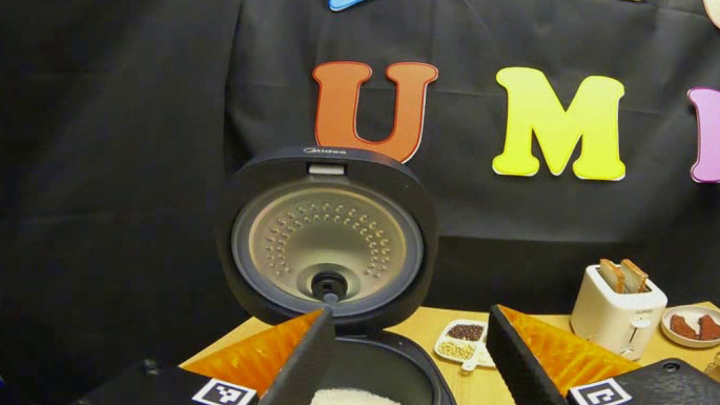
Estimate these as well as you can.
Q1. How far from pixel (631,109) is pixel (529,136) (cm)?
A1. Best guess: 29.7 centimetres.

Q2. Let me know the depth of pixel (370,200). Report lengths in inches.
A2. I'd say 12.0 inches.

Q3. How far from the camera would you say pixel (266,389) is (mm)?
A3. Maybe 88 millimetres.

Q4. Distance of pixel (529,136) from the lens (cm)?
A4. Pixel (529,136) sits about 69.5 centimetres away.

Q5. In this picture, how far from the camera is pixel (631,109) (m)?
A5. Somewhere near 0.596 metres.

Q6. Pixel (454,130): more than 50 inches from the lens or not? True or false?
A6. false

